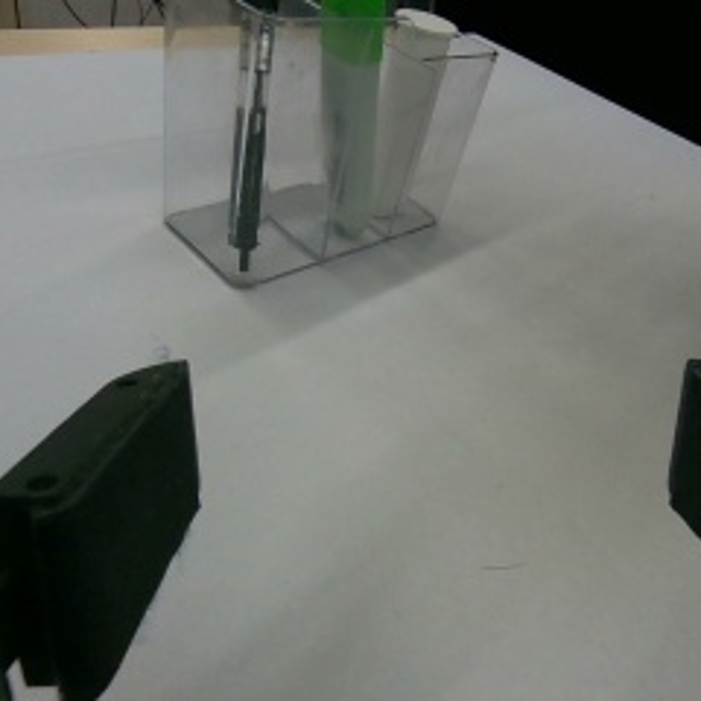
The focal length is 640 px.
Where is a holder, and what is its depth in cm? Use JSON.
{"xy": [322, 103], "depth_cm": 21.6}
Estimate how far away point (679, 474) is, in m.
0.097
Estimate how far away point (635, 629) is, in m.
0.178
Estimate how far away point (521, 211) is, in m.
0.363
